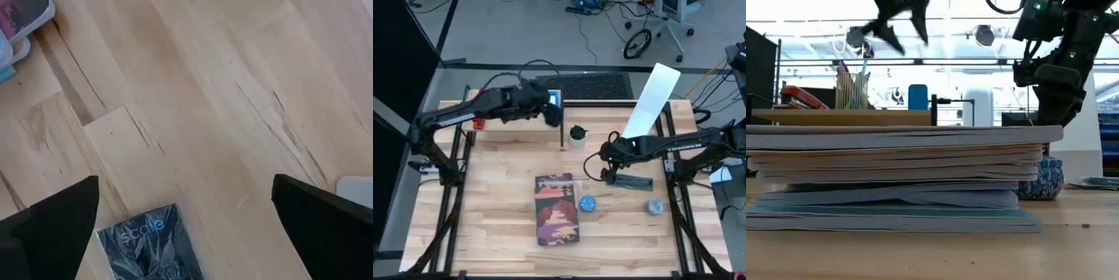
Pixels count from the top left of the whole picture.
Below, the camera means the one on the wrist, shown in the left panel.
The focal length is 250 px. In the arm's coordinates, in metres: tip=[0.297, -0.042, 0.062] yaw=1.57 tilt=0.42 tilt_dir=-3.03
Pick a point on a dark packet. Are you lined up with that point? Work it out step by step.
Dark packet: pixel (149, 249)
Where the gripper would land: (182, 173)
Error right in the image ≈ -0.023 m
Error up in the image ≈ -0.051 m
Image right, in the arm's axes = (cos(yaw), sin(yaw)) = (cos(1.57), sin(1.57)) = (0.001, 1.000)
Image up, in the arm's axes = (-sin(yaw), cos(yaw)) = (-1.000, 0.001)
Move = error right · image right + error up · image up = -0.023 · (0.001, 1.000) + (-0.051) · (-1.000, 0.001) = (0.051, -0.023) m
New position = tip + move = (0.297, -0.042) + (0.051, -0.023) = (0.348, -0.065) m
Distance to move = √(0.051² + (-0.023)²) = 0.056 m
Lined up (within 0.02 m)? 0.056 ≥ 0.02, so no
